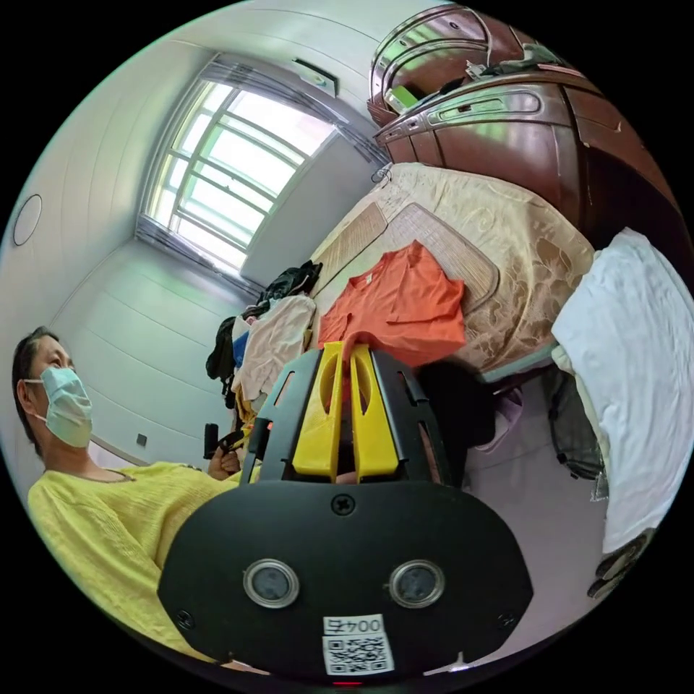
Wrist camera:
- the surface at (298, 302) camera distance: 1.19 metres
- the surface at (212, 326) camera range: 2.53 metres
- the surface at (212, 326)–the surface at (209, 320) distance: 0.11 metres
